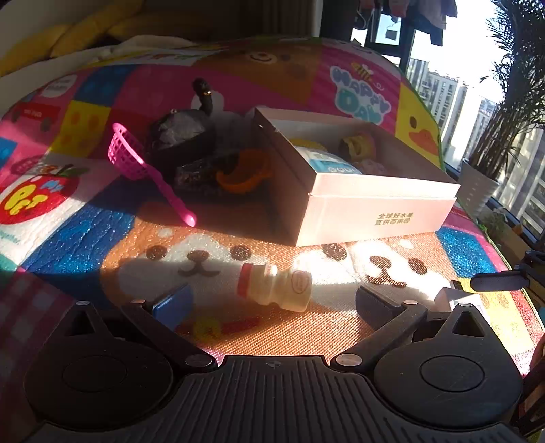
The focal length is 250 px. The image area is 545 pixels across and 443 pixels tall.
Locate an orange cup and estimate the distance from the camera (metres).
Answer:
(244, 172), 0.256 metres

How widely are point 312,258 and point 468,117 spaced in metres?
2.47

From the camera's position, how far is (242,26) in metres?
0.84

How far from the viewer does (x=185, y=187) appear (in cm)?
25.5

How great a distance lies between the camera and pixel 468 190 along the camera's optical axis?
1278 millimetres

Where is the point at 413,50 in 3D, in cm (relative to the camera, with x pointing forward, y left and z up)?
(184.0, -143.8, 176.9)

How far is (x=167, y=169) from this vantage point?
24.8 centimetres

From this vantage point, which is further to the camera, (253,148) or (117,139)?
(253,148)

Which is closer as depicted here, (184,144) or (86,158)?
(184,144)

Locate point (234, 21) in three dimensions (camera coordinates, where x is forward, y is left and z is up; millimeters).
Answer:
(832, 163, 872)

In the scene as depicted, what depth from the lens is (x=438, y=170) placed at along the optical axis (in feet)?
0.84

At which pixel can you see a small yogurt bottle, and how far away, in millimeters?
(278, 285), 146 millimeters

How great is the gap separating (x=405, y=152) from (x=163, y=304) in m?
0.34

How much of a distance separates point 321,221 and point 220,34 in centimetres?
103.6

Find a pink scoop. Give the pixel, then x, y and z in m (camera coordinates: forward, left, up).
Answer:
[146, 167], at (0.224, 0.123, 0.055)

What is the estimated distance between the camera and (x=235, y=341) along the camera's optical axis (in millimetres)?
134

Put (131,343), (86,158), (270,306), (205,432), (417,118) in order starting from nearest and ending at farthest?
(205,432) < (131,343) < (270,306) < (86,158) < (417,118)

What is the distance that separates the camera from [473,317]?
6.7cm

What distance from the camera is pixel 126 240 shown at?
0.593 ft

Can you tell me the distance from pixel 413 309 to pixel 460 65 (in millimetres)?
2474

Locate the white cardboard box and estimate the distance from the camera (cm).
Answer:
(375,208), 20.6 cm
